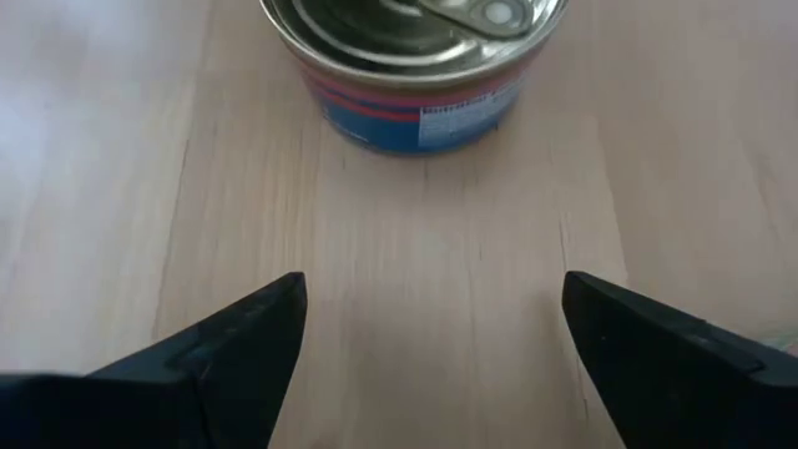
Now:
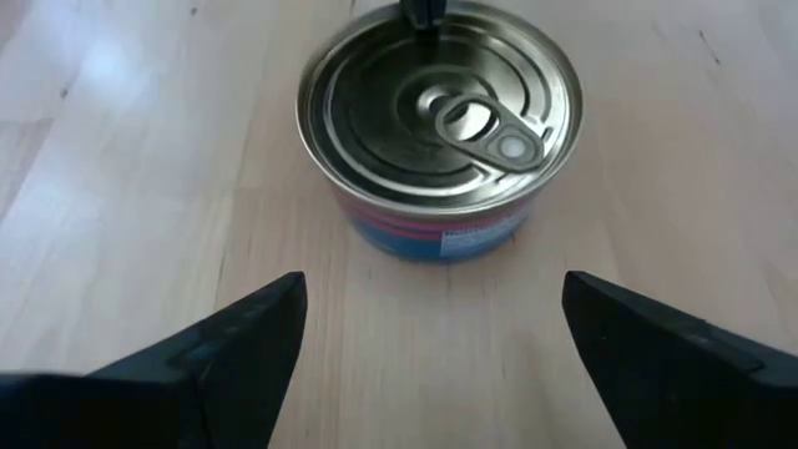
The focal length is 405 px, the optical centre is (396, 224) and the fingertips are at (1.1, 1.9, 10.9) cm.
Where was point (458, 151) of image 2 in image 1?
[437, 17]
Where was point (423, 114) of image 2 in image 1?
out of view
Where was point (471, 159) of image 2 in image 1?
[452, 25]
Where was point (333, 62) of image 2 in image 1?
out of view
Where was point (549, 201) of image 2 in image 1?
[534, 85]
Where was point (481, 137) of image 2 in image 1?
[464, 3]
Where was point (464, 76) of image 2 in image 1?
out of view
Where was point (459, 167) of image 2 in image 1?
[438, 34]
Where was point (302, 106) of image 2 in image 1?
out of view
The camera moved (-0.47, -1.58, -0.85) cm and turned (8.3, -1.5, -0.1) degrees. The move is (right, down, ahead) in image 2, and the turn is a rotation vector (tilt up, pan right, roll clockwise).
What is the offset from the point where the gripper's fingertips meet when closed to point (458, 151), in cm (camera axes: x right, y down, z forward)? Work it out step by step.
In image 1: (437, 17)
Lens distortion: small
Without the rotation = (437, 17) rotated by (-8.3, 1.5, 0.1) degrees = (445, 86)
Shift in y = 86 - 151 = -65 px
Pixels from centre = 86 - 224 = -138 px
Depth = (focal length × move down - pixels from centre × move ahead) / shift = (405 × (-1.58) - (-138) × (-0.85)) / (-65) = (-639.9 - 117.3) / (-65) = -757.2 / (-65) = 11.6 cm
Right of the camera = (x - centre x) × depth / focal length = (458 - 396) × 11.6 / 405 = 1.8 cm
Down from the camera = (y - centre y) × depth / focal length = (151 - 224) × 11.6 / 405 = -2.1 cm
From the fingertips = (right, down, depth) - fingertips = (1.8, -2.1, 11.6) - (1.1, 1.9, 10.9) = (0.7, -4.0, 0.7) cm
Would the fingertips close on that exact spot? no
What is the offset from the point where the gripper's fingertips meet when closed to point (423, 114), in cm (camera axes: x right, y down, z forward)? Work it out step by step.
In image 1: out of view, so can't triangulate
Depth ≈ 13.0 cm
Right of the camera = (x - centre x) × depth / focal length = (423 - 396) × 13.0 / 405 = 0.9 cm
Down from the camera = (y - centre y) × depth / focal length = (114 - 224) × 13.0 / 405 = -3.5 cm
From the fingertips = (right, down, depth) - fingertips = (0.9, -3.5, 13.0) - (1.1, 1.9, 10.9) = (-0.2, -5.4, 2.1) cm
Would the fingertips close on that exact spot? no
